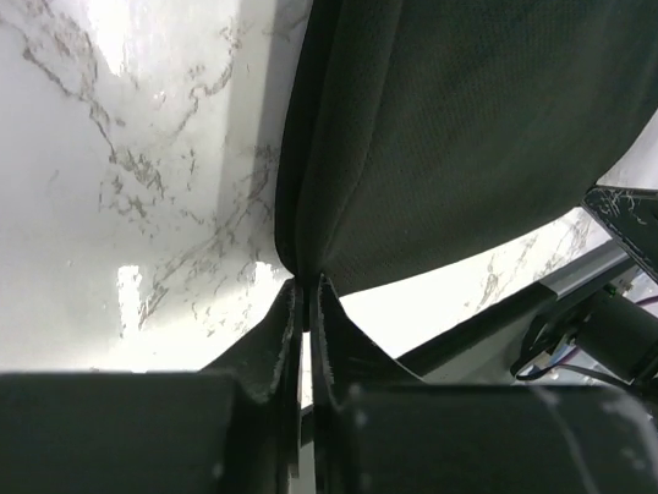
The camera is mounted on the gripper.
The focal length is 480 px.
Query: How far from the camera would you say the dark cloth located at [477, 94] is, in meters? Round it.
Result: 0.16 m
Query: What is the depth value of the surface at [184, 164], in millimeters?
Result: 114 mm
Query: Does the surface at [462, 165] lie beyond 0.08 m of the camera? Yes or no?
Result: yes
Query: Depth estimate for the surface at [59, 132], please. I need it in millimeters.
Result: 93 mm
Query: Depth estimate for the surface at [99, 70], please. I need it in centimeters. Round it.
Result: 9 cm
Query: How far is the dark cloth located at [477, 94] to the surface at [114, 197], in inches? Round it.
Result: 5 in
